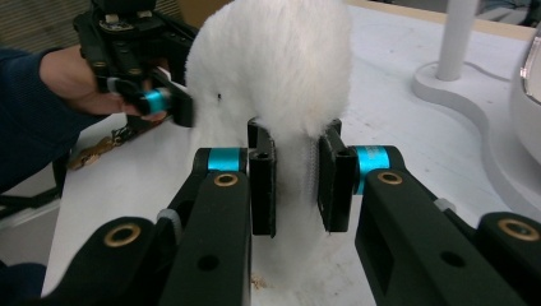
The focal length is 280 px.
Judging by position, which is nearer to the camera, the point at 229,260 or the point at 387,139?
the point at 229,260

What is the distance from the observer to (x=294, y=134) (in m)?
0.10

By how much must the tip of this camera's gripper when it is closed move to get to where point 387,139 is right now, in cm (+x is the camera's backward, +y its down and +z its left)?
(-12.1, -2.0, -9.0)

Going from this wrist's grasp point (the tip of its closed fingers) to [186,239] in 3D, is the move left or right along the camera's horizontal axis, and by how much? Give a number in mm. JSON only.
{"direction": "left", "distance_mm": 26}

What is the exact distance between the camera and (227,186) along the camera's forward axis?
0.07m

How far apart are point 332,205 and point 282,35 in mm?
61

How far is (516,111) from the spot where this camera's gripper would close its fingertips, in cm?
13.2

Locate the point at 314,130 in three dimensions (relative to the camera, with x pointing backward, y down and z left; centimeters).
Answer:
(-10.0, -0.8, -1.6)

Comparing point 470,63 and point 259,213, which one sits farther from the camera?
point 470,63

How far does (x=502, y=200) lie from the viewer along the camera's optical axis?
0.17 metres

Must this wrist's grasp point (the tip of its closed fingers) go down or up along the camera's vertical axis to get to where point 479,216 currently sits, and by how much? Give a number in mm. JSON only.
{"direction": "down", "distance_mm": 30}

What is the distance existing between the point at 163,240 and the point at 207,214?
0.01 metres

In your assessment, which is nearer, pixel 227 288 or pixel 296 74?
pixel 227 288

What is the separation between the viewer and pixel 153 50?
0.23 m

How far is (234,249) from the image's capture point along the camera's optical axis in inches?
2.06

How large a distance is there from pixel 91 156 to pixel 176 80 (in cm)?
16.4

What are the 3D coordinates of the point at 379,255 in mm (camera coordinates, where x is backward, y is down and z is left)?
(-71, 26, -28)

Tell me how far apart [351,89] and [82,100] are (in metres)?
0.28

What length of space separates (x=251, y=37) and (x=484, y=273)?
95 mm

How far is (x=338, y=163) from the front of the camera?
86mm

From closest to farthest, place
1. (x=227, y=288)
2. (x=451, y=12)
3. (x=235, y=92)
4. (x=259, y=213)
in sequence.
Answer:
(x=227, y=288)
(x=259, y=213)
(x=235, y=92)
(x=451, y=12)

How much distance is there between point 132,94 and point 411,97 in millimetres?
244

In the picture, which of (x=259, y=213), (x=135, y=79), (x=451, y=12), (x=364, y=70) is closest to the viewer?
(x=259, y=213)

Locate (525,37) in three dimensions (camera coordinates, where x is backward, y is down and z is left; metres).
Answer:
(-0.300, -0.126, -0.278)

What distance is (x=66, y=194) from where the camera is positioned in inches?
11.32

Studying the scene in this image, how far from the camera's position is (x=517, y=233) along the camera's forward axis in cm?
5.9

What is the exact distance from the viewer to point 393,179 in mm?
77
